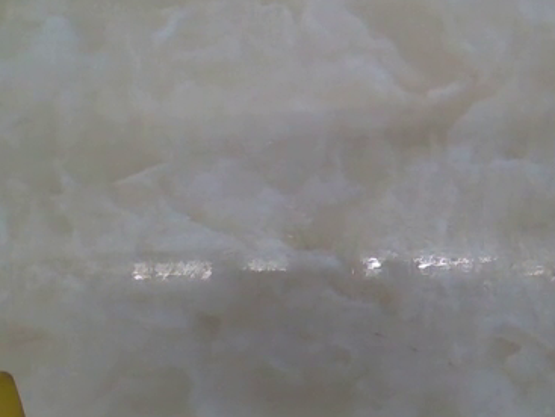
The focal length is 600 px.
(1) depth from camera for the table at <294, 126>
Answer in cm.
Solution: 24.7 cm
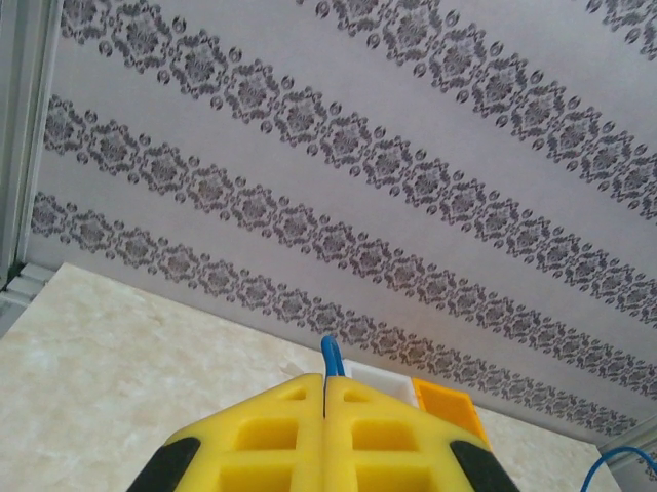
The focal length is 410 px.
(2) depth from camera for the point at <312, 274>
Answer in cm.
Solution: 59.5 cm
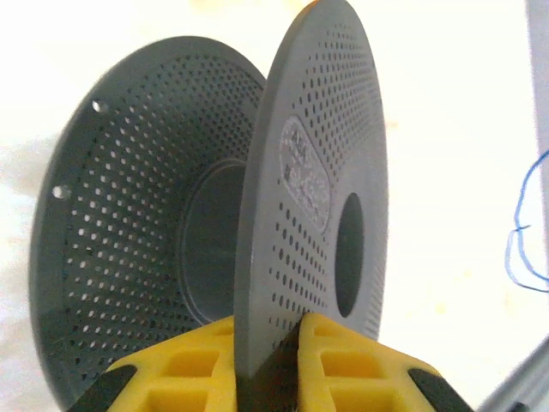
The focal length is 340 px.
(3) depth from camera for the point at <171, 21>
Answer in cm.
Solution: 21.1 cm
